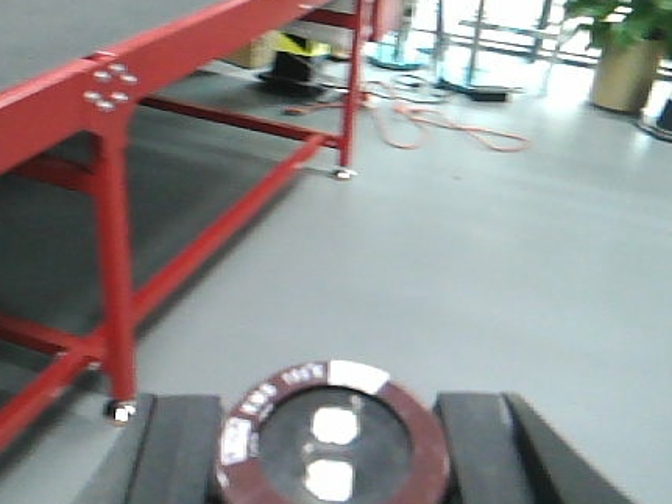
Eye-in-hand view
In this picture, how far from the camera is the spot at pixel (247, 273), in meters?
Answer: 2.15 metres
Distance, the spot at pixel (282, 273) to the cylindrical capacitor near (331, 461), in meters?
Answer: 2.08 metres
Using depth, how far is the spot at pixel (345, 133) from the spot at pixel (47, 33), in meters?
Answer: 1.65 metres
Is the cylindrical capacitor near (331, 461) farther from the camera than the spot at pixel (282, 273), or is it the other way around?
Answer: The spot at pixel (282, 273)
Camera distance of the spot at pixel (47, 33), in meters?
Answer: 1.17 metres
Where along the depth axis is the spot at pixel (290, 501), counting from the camera, in meters?
Answer: 0.09 metres
